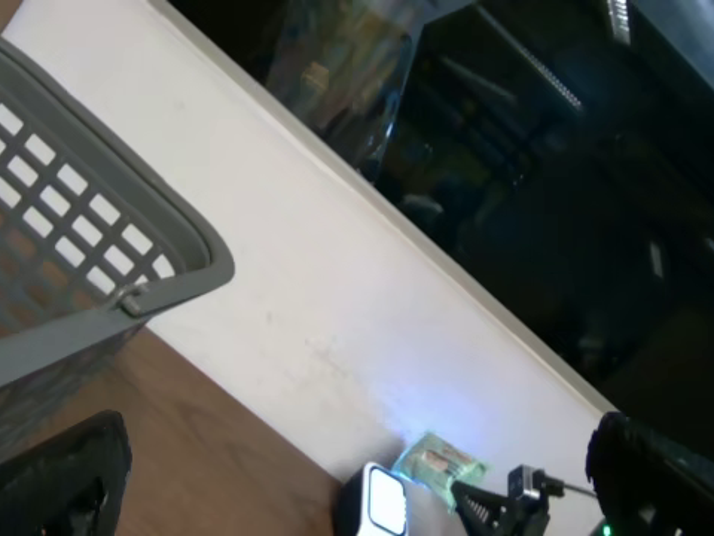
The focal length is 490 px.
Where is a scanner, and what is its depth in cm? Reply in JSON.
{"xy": [383, 503], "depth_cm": 65.9}
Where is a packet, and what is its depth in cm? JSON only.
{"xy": [441, 465], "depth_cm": 68.7}
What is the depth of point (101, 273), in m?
0.417
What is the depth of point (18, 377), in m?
0.163
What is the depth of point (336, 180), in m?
0.685
